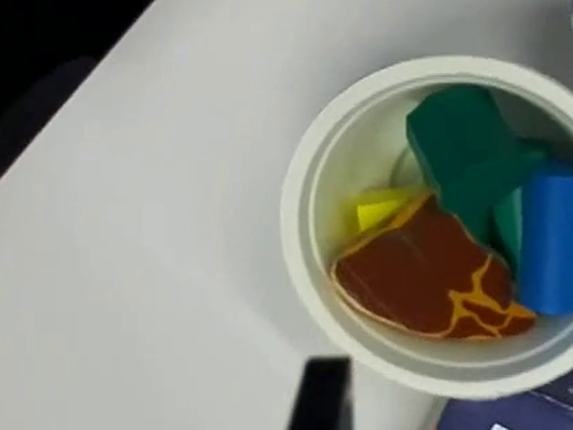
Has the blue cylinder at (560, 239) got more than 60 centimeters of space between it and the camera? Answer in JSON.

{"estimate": false}

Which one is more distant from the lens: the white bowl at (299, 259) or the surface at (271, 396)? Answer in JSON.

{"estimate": "surface at (271, 396)"}

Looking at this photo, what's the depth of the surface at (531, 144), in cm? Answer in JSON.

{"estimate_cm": 44.1}

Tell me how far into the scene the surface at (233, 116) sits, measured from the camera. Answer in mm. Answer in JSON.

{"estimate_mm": 495}

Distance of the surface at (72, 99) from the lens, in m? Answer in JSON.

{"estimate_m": 0.514}

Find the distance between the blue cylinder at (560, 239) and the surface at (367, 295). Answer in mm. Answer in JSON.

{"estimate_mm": 92}

